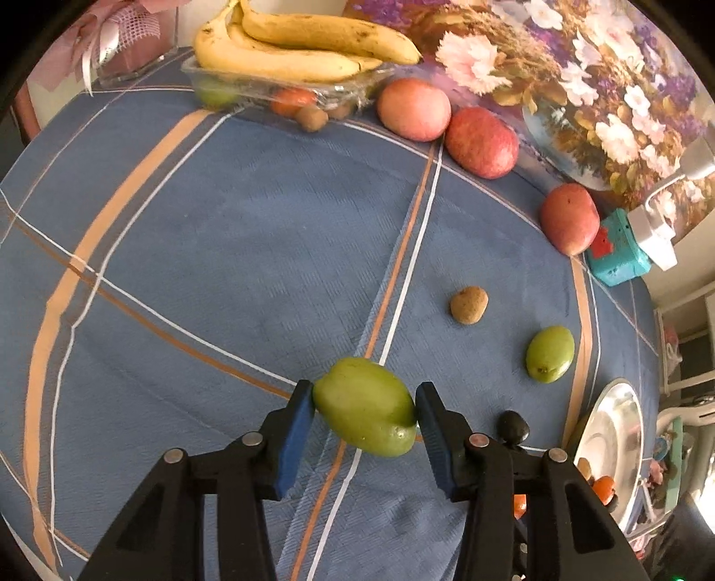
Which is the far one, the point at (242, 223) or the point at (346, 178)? The point at (346, 178).
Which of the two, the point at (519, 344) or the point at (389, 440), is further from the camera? The point at (519, 344).
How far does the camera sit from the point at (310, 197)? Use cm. 17 cm.
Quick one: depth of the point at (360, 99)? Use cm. 18 cm.
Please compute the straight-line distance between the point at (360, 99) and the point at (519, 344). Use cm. 24 cm.
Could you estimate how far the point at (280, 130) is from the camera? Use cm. 18 cm.
